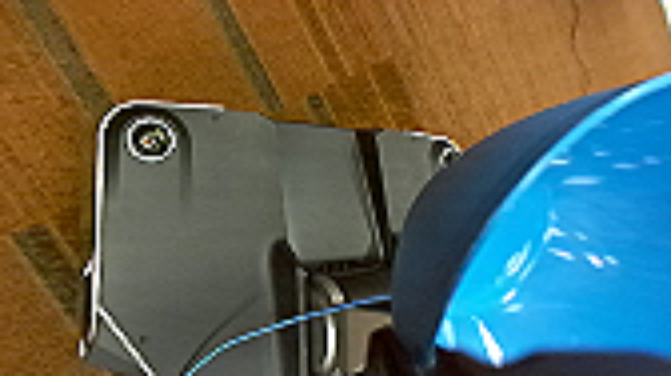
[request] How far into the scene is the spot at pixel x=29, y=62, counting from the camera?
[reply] Its depth is about 645 millimeters.
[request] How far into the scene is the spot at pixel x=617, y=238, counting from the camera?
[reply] Its depth is about 161 millimeters.
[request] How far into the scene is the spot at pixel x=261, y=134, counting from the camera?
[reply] Its depth is about 537 millimeters.
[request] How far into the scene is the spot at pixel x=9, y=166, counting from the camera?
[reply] Its depth is about 609 millimeters.
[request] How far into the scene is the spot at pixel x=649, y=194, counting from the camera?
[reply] Its depth is about 152 millimeters.
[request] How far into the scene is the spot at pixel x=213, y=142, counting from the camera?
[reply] Its depth is about 492 millimeters.
